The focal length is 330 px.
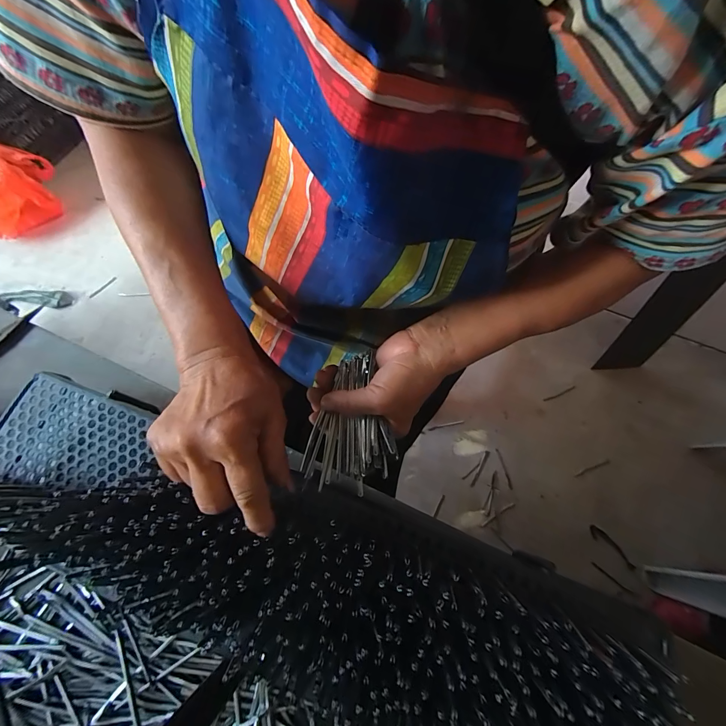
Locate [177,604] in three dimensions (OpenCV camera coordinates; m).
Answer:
(-0.128, 0.167, 0.229)

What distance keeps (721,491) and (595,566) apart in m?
0.51

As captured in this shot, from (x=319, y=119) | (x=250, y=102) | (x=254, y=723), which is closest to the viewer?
(x=319, y=119)

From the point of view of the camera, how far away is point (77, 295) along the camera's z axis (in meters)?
1.14

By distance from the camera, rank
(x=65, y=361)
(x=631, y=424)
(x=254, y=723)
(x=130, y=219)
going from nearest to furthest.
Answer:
(x=130, y=219), (x=254, y=723), (x=65, y=361), (x=631, y=424)

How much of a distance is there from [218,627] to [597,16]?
372mm

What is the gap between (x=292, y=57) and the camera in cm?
14.4

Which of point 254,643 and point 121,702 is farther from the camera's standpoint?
point 121,702

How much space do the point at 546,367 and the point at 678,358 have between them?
1.349 feet

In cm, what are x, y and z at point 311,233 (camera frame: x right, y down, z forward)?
(-3.5, -8.9, 22.7)

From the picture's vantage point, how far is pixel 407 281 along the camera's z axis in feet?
0.69

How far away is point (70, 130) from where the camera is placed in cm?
135.8

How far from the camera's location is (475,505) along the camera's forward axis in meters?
0.84

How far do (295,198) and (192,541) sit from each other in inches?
9.87

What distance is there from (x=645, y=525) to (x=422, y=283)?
3.338 ft

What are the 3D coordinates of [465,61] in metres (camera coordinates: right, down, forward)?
(0.045, -0.133, 0.146)

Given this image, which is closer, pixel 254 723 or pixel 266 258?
pixel 266 258

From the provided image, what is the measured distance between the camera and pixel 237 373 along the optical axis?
238mm

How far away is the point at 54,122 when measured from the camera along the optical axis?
51.79 inches

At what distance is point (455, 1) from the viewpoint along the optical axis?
0.13 m

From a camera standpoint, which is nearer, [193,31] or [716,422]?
[193,31]

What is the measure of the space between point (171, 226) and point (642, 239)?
355 mm

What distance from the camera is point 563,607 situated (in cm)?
24.5
